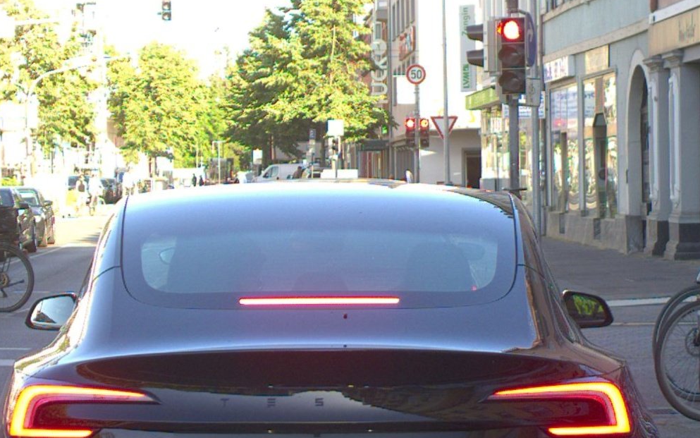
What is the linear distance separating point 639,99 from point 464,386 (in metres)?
38.6

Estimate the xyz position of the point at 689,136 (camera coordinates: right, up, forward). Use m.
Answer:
(5.47, 1.33, 39.07)

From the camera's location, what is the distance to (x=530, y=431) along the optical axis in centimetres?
579

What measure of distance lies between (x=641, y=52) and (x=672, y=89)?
4.40 meters

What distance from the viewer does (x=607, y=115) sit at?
48792 mm

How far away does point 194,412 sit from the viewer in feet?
19.2

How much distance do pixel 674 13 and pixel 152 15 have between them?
27.3 meters

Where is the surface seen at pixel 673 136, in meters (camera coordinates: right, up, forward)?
(5.26, 1.34, 39.37)

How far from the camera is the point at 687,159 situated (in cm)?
3906

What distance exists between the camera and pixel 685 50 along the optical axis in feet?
123

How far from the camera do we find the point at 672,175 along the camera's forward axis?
1549 inches

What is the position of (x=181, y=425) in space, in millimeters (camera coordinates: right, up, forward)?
(-411, -500, 5893)

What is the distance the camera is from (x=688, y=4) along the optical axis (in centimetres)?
3885

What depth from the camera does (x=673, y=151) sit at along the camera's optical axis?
39.3 metres

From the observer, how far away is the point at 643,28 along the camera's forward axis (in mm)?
43107
